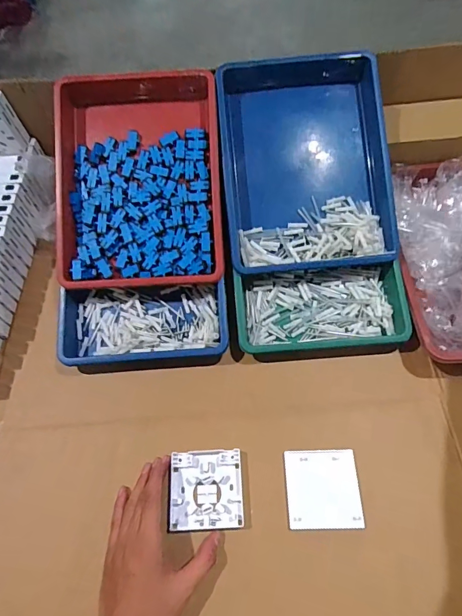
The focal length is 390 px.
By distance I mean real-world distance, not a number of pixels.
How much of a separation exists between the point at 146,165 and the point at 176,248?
13.9cm

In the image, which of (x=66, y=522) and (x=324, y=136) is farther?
(x=324, y=136)

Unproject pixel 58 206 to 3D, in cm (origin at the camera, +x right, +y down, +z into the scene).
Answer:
(-25.2, -14.8, 56.8)

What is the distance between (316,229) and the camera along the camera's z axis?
0.583 meters

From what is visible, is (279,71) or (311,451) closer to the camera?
(311,451)

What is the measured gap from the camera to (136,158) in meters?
0.595

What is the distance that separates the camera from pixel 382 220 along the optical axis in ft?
1.904

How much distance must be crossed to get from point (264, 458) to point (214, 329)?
0.184m

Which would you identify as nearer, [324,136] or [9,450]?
[9,450]

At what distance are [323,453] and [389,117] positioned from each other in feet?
1.779

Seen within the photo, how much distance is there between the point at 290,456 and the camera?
48.8cm

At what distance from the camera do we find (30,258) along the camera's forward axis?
65.7cm

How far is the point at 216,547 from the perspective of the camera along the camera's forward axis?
438mm

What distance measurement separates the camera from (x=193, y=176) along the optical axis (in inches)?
23.29

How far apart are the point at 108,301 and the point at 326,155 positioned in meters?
0.403

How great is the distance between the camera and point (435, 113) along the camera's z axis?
0.641m

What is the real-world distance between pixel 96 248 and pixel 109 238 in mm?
24

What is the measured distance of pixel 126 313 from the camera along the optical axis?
578mm

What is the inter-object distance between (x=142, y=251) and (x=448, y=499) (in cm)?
51.2

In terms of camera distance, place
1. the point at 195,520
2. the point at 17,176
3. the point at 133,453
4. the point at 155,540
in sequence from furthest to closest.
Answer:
the point at 17,176 > the point at 133,453 > the point at 195,520 > the point at 155,540

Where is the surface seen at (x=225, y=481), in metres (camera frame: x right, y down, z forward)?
(-0.006, 0.214, 0.479)

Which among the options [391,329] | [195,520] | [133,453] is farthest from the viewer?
[391,329]

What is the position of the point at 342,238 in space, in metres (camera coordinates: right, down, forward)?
(0.163, -0.102, 0.572)
